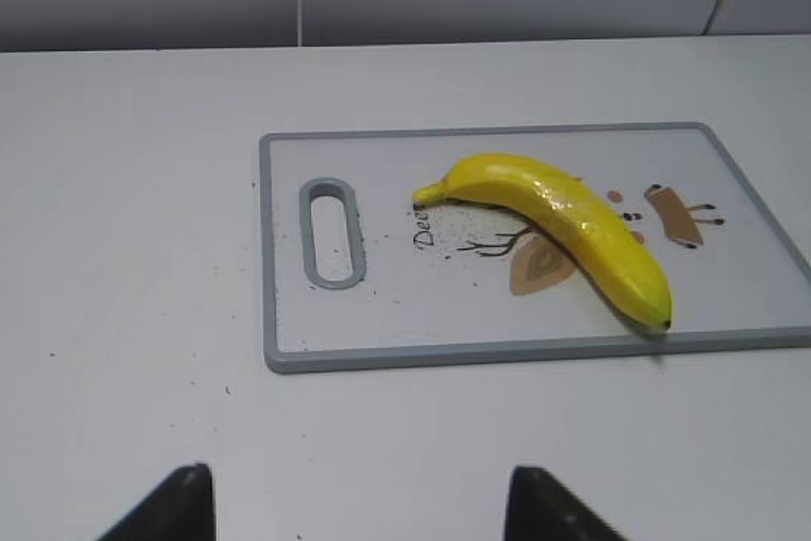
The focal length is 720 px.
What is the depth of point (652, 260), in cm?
43.4
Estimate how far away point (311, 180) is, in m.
0.520
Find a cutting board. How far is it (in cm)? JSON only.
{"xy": [377, 284], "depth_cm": 45.6}
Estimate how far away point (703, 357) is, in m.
0.434
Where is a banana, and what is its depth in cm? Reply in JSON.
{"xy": [520, 183], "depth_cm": 47.9}
